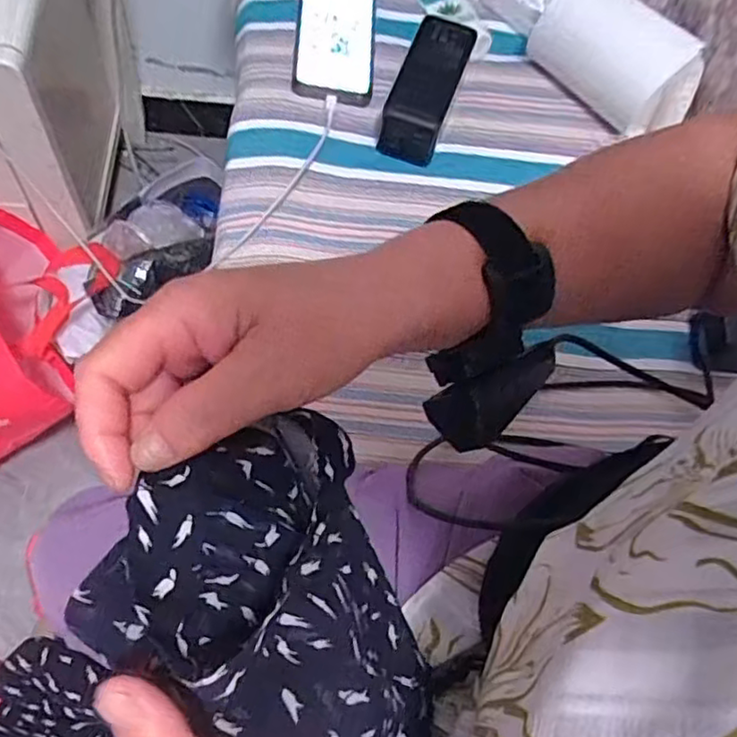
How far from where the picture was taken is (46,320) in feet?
2.70

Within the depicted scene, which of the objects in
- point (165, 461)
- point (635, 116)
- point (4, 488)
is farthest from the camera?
point (4, 488)

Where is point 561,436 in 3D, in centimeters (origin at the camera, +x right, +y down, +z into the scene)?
(16.0, 6.0, 54.9)

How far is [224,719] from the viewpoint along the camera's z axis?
0.21 m

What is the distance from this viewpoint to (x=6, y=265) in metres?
0.94

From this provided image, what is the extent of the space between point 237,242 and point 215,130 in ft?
2.70

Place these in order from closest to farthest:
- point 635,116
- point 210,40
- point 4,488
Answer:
point 635,116
point 4,488
point 210,40

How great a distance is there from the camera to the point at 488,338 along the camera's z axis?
0.938 feet

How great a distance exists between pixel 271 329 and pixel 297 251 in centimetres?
36.1

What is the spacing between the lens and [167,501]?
21.6 centimetres

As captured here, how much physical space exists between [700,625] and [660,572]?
0.02 m

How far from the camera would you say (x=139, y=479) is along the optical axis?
0.719ft

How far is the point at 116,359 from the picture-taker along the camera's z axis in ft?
0.71

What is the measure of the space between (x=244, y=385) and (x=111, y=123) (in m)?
1.16

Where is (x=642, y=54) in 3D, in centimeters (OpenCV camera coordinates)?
(24.9, -28.3, 65.7)

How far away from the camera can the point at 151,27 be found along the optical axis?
3.732 ft

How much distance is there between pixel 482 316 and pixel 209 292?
113mm

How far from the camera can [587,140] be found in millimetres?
674

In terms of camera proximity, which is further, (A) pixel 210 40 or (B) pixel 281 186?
(A) pixel 210 40

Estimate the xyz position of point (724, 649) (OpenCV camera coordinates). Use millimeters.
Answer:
(96, 77, 173)

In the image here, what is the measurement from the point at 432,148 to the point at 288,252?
0.553 ft

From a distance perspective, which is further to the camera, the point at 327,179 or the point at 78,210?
the point at 78,210

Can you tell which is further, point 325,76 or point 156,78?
point 156,78
